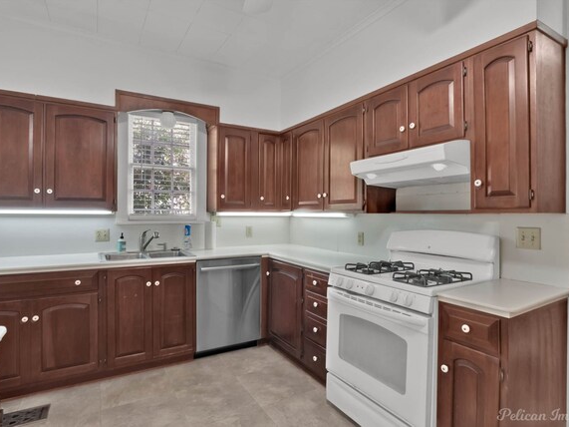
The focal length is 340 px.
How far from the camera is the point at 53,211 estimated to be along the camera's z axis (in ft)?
9.27

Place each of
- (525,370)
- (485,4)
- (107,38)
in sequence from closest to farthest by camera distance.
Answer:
(525,370) < (485,4) < (107,38)

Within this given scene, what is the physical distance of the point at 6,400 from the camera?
237 cm

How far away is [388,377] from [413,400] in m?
0.19

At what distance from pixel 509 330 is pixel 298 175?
240cm

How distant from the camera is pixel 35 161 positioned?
271cm

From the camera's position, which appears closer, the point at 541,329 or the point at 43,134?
the point at 541,329

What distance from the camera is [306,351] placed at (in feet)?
9.00

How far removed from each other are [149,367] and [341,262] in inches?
72.3

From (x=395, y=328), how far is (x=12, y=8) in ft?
11.6

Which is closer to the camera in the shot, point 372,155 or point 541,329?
point 541,329

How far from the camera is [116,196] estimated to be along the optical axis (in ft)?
10.0

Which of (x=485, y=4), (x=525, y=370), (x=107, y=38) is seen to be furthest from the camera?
(x=107, y=38)

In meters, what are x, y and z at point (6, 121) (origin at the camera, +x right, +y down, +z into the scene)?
(-2.15, -0.71, 2.64)

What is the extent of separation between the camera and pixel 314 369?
8.74ft

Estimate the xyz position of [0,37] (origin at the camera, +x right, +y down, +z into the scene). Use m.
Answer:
(-2.23, -1.38, 2.68)

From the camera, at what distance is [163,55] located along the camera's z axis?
3.31 metres

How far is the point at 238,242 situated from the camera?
3787 millimetres

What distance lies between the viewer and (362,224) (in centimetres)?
306

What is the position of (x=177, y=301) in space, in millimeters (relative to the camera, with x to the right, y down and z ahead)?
(-920, 762, 2931)

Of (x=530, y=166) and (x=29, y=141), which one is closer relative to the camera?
(x=530, y=166)

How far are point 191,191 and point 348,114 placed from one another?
177 cm

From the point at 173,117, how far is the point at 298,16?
1500 mm
